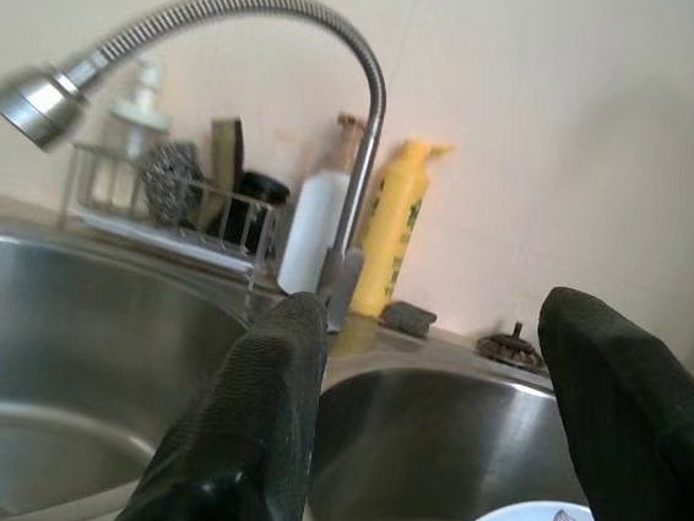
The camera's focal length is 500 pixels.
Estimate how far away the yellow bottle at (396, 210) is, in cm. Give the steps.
Real span ≈ 19.1 cm
Opposite edges: (356, 312), (424, 144)
Span in the image = √((424 - 356)² + (312 - 144)²) = 181 px
Depth = focal length × real span / span in the image = 500 × 19.1 / 181 = 52.8 cm
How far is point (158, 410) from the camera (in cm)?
45.8
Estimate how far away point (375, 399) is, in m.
0.411
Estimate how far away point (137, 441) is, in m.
0.465
